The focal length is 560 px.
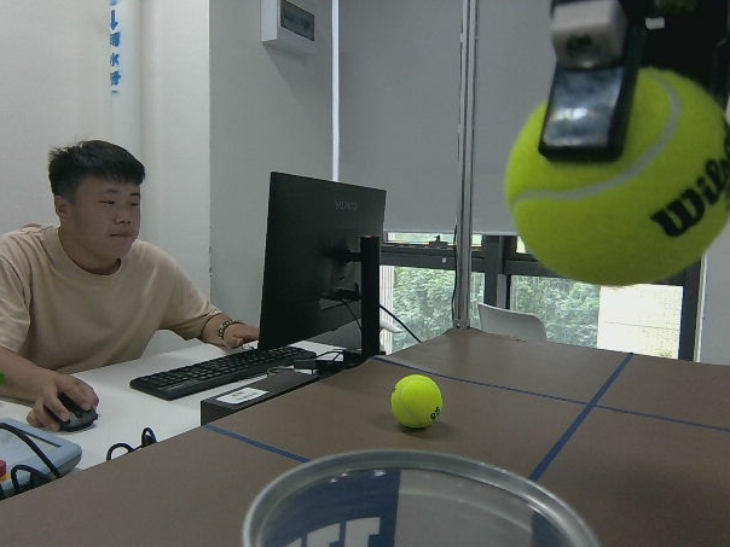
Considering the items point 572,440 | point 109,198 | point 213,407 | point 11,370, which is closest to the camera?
point 572,440

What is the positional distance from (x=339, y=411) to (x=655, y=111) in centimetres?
68.6

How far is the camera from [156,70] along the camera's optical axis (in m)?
2.357

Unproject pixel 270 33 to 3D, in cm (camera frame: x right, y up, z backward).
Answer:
(-41.7, 105.9, -247.3)

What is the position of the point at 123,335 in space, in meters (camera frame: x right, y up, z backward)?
(-0.613, -0.157, -1.437)

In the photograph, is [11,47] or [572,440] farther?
[11,47]

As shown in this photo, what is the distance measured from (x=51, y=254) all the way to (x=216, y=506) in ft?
3.291

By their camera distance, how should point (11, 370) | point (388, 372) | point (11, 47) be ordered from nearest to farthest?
1. point (388, 372)
2. point (11, 370)
3. point (11, 47)

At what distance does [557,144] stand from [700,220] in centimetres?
5.2

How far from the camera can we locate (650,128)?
16.1 cm

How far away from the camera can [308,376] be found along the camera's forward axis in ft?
3.577

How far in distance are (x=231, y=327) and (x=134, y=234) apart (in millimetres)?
364

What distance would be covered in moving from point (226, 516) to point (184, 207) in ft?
6.535

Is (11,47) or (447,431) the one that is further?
(11,47)

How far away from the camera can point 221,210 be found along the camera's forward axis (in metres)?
2.333

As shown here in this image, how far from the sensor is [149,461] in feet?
2.043

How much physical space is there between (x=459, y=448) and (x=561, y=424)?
0.172 m

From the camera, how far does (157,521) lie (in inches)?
19.86

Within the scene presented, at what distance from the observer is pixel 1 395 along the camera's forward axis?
111.6 centimetres

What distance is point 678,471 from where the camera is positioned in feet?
2.022

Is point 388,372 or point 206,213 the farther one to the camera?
point 206,213

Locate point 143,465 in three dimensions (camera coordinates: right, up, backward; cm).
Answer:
(-24.0, -20.9, -61.2)

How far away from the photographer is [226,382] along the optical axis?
1245mm
